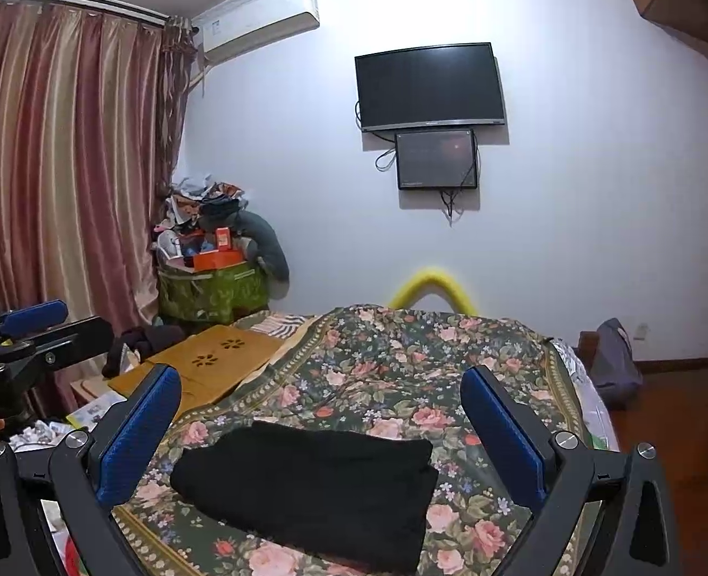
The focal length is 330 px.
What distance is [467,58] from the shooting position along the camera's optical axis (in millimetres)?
1285

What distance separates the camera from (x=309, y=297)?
2.018 m

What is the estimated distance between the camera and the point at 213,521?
0.287 meters

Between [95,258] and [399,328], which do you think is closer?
[399,328]

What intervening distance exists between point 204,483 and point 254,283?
5.530 ft

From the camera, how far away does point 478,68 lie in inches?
50.59

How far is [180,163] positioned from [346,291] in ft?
5.021

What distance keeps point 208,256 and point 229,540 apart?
5.205ft

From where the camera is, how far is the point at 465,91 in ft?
4.417

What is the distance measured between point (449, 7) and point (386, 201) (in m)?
1.196

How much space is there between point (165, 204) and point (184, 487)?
2.081 metres

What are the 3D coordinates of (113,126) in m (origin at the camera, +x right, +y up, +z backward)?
(-1.417, 0.973, -1.445)

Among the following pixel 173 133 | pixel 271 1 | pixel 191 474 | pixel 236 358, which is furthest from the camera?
pixel 173 133

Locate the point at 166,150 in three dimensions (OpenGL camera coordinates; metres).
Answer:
(-1.266, 0.944, -1.890)

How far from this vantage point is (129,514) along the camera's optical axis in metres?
0.276

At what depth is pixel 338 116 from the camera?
1.671 meters

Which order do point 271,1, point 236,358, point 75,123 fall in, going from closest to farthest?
point 236,358 → point 75,123 → point 271,1

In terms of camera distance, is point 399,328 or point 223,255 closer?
point 399,328

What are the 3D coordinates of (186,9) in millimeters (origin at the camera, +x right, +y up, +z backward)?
(-1166, 2052, -1572)

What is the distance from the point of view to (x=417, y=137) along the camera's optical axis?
1.488m

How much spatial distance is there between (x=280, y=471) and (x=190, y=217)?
194.2 cm

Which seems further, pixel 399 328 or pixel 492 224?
pixel 492 224

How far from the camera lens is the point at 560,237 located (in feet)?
4.715
